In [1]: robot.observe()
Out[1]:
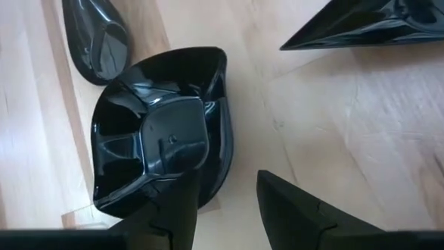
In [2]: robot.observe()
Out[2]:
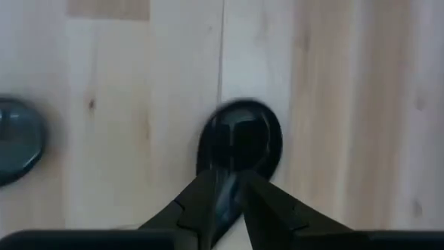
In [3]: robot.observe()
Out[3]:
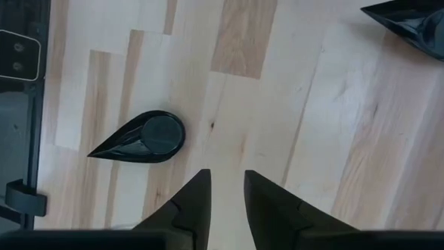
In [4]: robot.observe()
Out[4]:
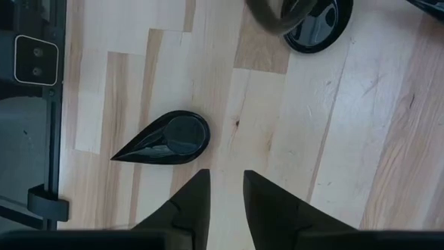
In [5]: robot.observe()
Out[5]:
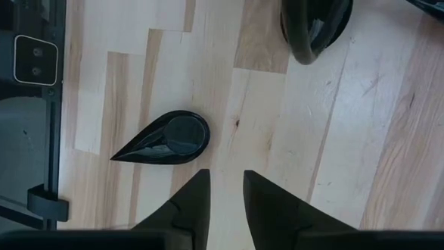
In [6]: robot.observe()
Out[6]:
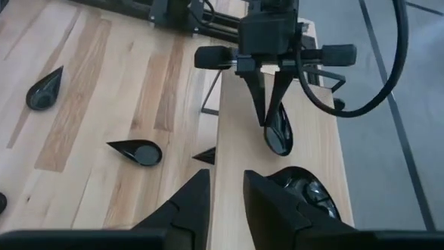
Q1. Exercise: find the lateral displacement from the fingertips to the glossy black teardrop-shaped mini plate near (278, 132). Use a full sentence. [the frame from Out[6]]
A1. The sideways correction needed to align the end effector with the glossy black teardrop-shaped mini plate near (278, 132) is 91 millimetres to the right.

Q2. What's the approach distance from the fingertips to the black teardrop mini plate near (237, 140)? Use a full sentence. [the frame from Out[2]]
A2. Ignoring sideways offset, the black teardrop mini plate near (237, 140) is ahead of the fingertips along the tool axis by 41 millimetres.

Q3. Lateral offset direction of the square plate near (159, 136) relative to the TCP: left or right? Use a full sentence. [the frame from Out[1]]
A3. For alignment with the square plate near (159, 136), the direction of travel is left.

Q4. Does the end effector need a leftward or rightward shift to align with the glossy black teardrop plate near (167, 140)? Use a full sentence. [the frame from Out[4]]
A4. Relative to the gripper, the glossy black teardrop plate near (167, 140) is on the left.

